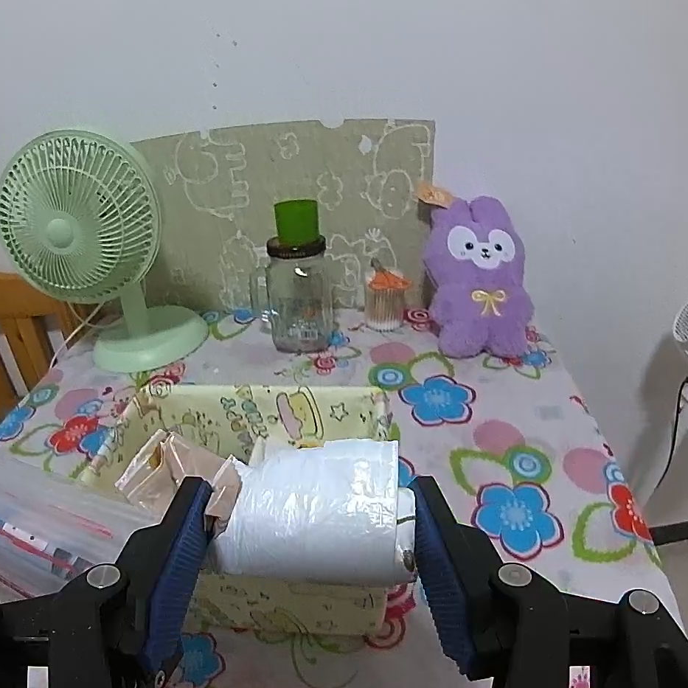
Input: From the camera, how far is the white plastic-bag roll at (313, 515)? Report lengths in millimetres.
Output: 104
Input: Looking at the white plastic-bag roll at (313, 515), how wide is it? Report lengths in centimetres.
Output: 4.4
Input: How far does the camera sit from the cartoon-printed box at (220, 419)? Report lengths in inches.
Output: 14.0
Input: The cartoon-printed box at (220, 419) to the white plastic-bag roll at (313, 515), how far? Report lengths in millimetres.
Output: 261
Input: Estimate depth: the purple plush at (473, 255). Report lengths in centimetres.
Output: 52.6
